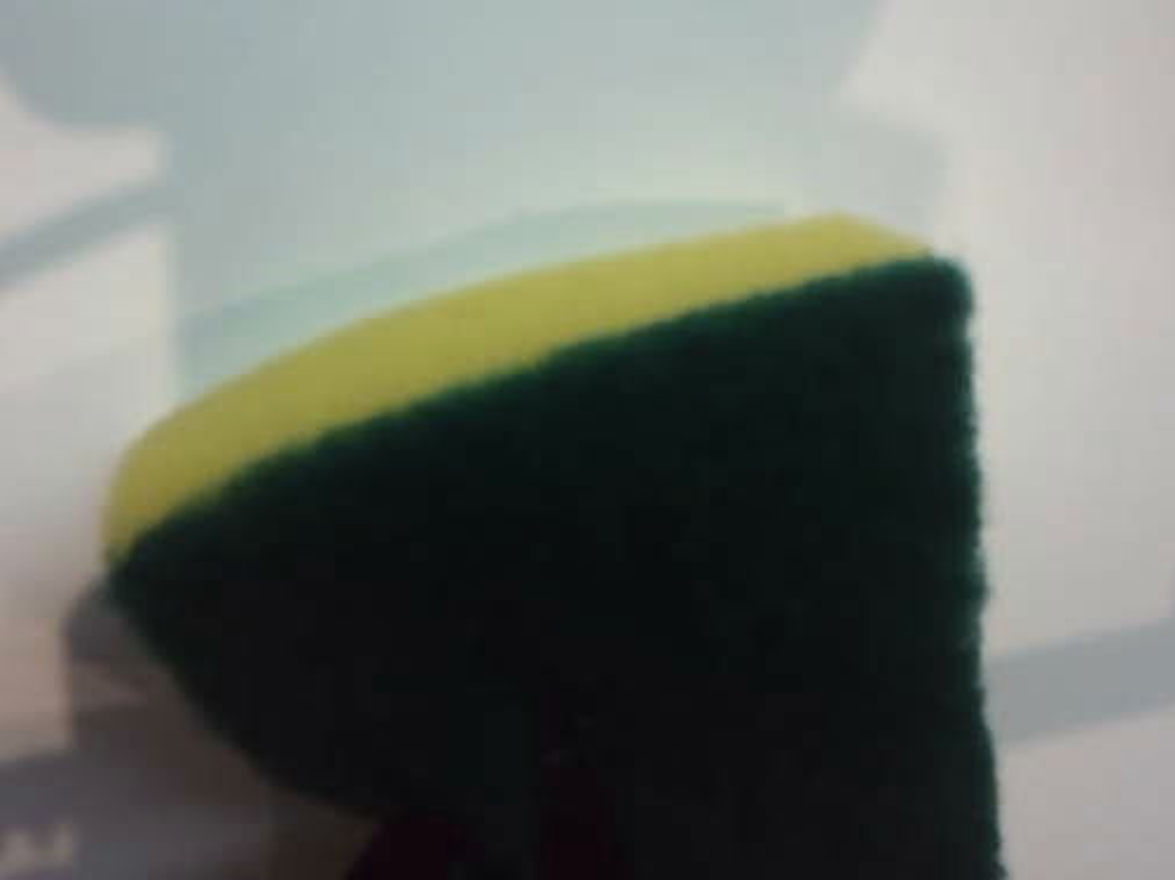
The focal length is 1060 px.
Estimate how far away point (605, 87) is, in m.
0.104
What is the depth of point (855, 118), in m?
0.114
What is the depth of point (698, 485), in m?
0.090
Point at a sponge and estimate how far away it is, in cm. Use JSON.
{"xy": [588, 551], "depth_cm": 8.6}
